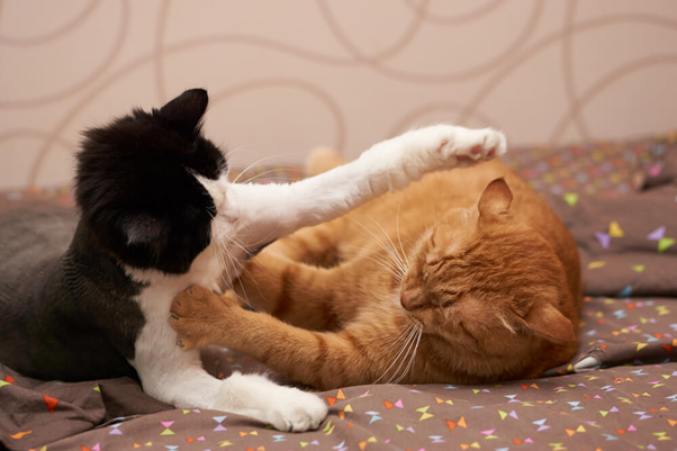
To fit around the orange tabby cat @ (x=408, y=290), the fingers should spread 0.133 m.
